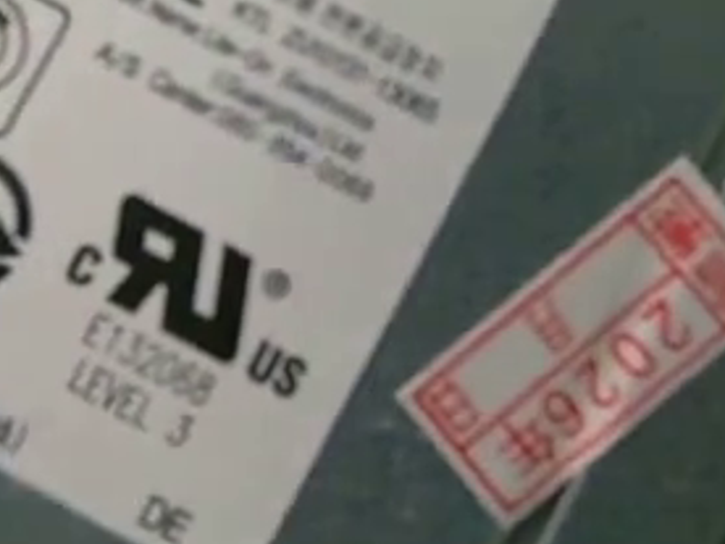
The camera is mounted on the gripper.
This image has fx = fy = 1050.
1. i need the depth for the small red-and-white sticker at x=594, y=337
Close to 4.3 centimetres.
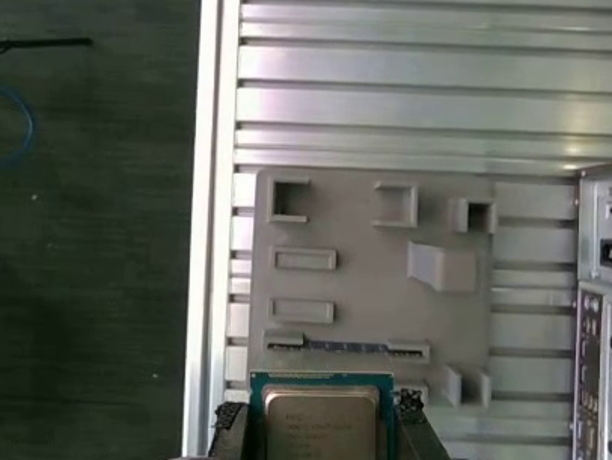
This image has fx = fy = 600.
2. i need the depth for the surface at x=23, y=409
Close to 140.7 centimetres.
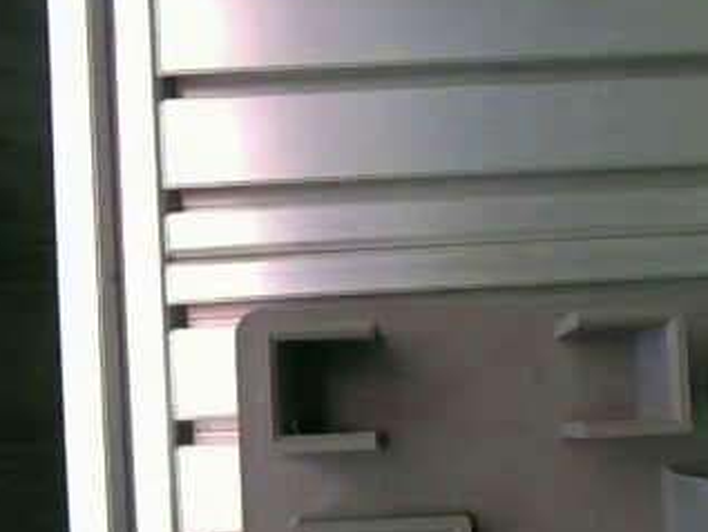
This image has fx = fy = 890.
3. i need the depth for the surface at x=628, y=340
Close to 29.4 centimetres.
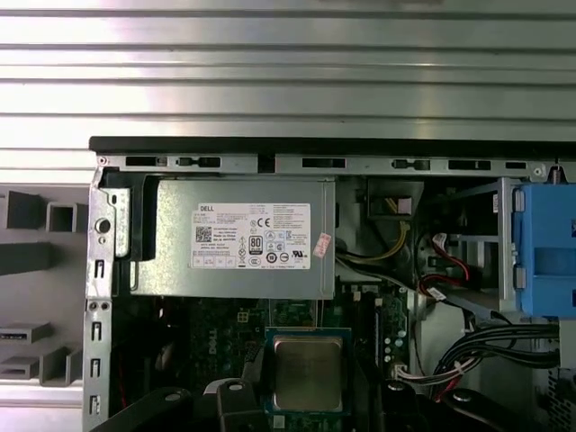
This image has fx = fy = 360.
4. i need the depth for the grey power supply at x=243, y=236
Close to 23.3 centimetres.
